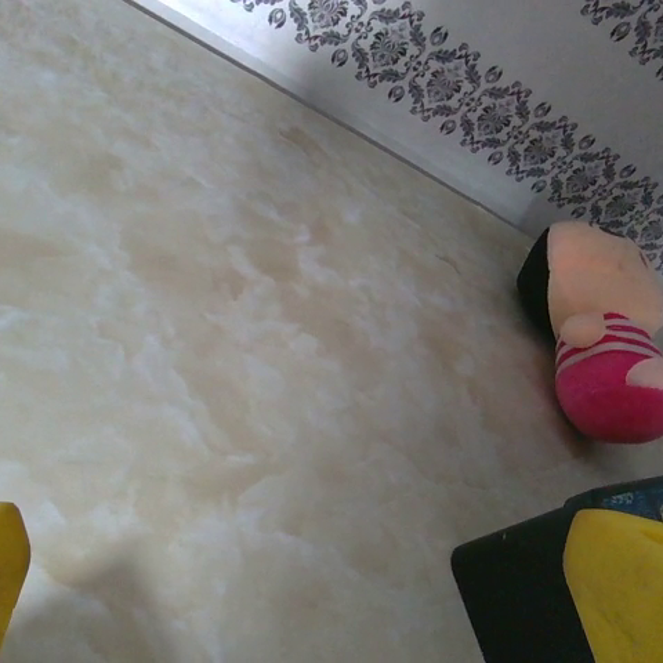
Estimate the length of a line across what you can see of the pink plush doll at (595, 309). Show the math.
Actual size: about 17.0 cm
Edge pixels: (569, 223), (636, 442)
Apparent size = sqrt((636 - 569)^2 + (442 - 223)^2) = 229 px
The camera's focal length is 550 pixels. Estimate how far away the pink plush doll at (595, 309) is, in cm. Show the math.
Distance = focal length * actual size / apparent size = 550 * 17.0 / 229 = 40.8 cm
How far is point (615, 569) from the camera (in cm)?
8.2
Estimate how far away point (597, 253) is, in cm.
40.4
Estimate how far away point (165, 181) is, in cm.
32.3
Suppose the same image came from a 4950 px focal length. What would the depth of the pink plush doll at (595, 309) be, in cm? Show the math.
Distance = focal length * actual size / apparent size = 4950 * 17.0 / 229 = 367.5 cm
